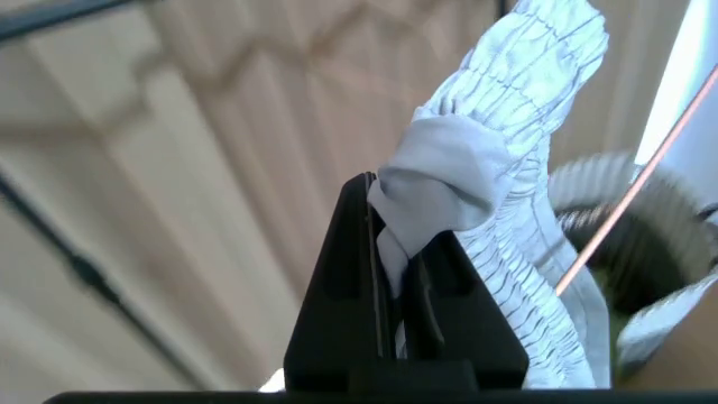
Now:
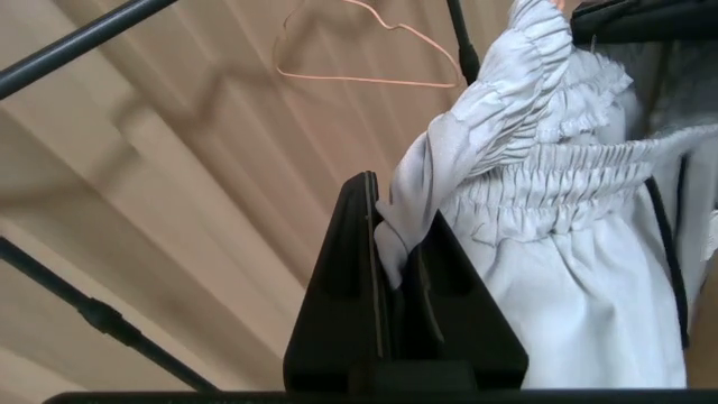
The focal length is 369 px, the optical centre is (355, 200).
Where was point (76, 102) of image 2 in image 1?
[97, 43]
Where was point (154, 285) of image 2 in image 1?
[139, 245]
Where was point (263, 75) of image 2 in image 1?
[295, 55]
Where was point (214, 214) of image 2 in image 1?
[218, 187]
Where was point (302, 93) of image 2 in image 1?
[330, 81]
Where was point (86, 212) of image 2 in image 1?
[85, 159]
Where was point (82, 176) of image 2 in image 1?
[87, 120]
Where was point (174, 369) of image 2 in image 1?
[149, 337]
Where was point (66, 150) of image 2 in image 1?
[75, 91]
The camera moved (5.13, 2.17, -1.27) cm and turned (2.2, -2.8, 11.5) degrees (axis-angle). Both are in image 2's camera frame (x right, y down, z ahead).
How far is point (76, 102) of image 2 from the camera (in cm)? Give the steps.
In image 1: (97, 43)
Lens distortion: small
With the camera's turn undone = (97, 43) rotated by (-2.2, 2.8, -11.5) degrees = (103, 114)
Disparity in x = 103 - 76 = 27 px
Pixels from centre = 103 - 355 = -252 px
Depth = (focal length * move right - pixels from centre * move ahead) / disparity = (369 * 5.13 - (-252) * (-1.27)) / 27 = (1892.97 - 320.04) / 27 = 1572.93 / 27 = 58.3 cm
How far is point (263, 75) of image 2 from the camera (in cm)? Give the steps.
In image 1: (295, 55)
Lens distortion: small
With the camera's turn undone = (295, 55) rotated by (-2.2, 2.8, -11.5) degrees = (288, 85)
Disparity in x = 288 - 263 = 25 px
Pixels from centre = 288 - 355 = -67 px
Depth = (focal length * move right - pixels from centre * move ahead) / disparity = (369 * 5.13 - (-67) * (-1.27)) / 25 = (1892.97 - 85.09) / 25 = 1807.88 / 25 = 72.3 cm
